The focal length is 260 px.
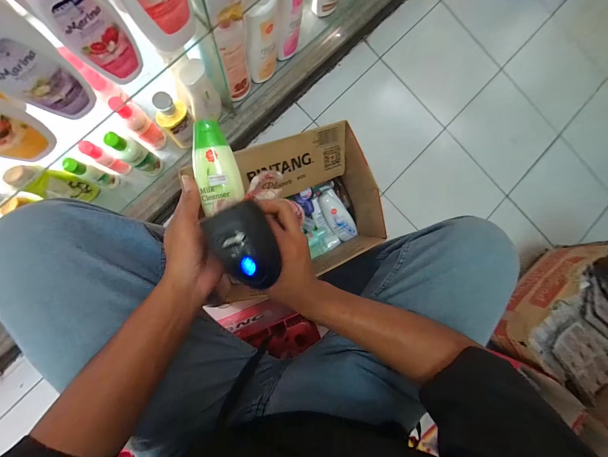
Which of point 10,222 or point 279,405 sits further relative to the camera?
point 279,405

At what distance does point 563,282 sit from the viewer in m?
0.63

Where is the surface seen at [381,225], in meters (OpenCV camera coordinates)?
(0.149, -0.007, 0.503)

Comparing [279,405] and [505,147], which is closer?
[279,405]

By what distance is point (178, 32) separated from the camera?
36.4 cm

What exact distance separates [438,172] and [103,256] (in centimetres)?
103.0

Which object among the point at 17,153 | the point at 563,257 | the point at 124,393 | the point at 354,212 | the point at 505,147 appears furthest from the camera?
the point at 505,147

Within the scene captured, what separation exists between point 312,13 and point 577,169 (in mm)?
1077

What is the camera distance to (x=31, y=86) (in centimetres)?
28.7

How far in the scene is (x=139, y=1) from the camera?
30.2 cm

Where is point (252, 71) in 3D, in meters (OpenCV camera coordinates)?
(-0.119, -0.361, 0.602)

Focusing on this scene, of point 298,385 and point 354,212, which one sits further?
point 354,212

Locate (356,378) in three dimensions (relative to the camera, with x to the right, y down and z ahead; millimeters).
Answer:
(71, 202, 351)

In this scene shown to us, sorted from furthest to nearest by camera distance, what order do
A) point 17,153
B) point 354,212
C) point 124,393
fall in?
point 354,212, point 17,153, point 124,393

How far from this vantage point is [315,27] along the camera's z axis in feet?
2.36

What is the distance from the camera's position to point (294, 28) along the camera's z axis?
59.1cm

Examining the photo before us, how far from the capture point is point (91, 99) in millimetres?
356

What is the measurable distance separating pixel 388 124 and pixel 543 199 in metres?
0.79

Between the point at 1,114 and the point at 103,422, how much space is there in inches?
13.22

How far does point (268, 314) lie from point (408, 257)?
34.4cm

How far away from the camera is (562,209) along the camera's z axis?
3.264ft

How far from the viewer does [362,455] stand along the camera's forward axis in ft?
0.98

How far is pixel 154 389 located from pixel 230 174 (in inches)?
9.83
